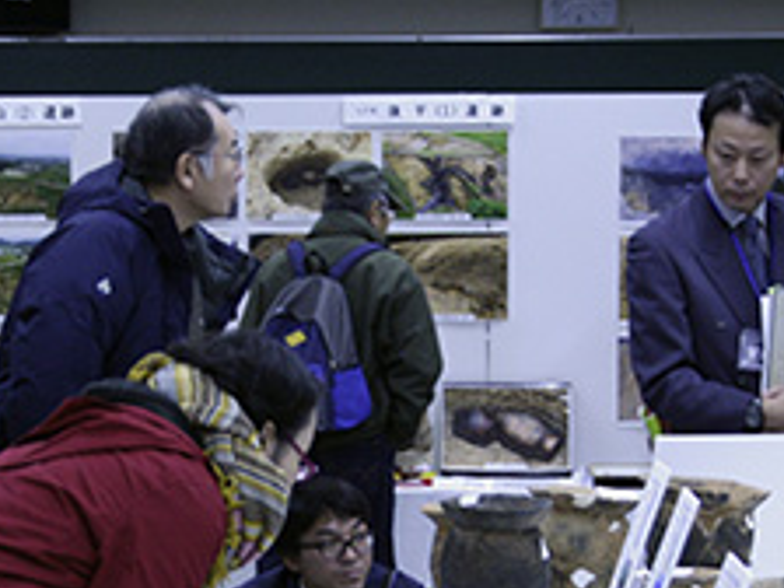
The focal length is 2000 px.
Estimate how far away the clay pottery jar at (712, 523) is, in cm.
300.0
